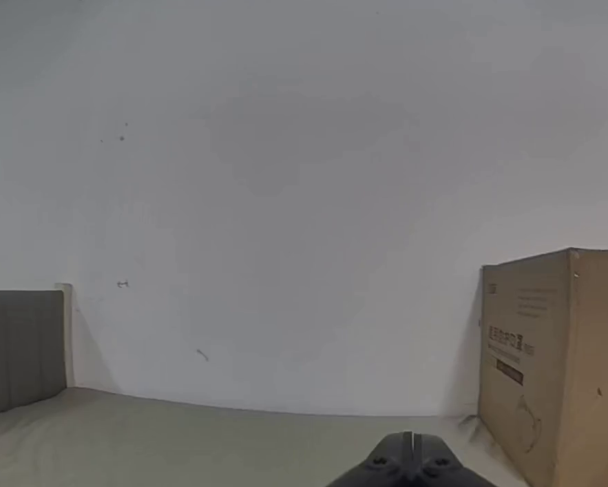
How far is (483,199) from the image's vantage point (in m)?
1.19

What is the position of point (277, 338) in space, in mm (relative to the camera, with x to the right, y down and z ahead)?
(-94, 303, 1252)

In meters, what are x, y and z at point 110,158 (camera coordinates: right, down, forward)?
(-0.777, -0.334, 1.447)

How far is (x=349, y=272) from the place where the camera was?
123.9 centimetres

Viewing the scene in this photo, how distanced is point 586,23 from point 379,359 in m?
1.64

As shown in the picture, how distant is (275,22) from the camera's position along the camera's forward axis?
141.0 cm

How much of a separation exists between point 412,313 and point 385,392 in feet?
0.89

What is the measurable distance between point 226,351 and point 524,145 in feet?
4.08

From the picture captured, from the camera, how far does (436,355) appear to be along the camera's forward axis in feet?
3.81

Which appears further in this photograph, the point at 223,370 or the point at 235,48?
the point at 235,48

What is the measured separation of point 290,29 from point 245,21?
0.655 feet

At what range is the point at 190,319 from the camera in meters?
1.31

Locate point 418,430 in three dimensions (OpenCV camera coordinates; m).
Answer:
(0.306, 0.532, 0.989)

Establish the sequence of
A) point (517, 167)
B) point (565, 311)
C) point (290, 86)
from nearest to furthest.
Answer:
point (565, 311) < point (517, 167) < point (290, 86)

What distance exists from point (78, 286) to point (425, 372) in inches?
52.00

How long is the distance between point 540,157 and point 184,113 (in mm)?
1305

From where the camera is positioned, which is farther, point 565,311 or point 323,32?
point 323,32

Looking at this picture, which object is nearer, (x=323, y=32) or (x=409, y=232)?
(x=409, y=232)

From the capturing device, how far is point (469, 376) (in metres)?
1.13

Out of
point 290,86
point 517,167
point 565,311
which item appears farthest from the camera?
point 290,86

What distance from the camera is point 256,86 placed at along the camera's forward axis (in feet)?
4.53

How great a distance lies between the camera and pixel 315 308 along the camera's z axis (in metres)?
1.24

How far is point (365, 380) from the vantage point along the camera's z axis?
3.896 ft
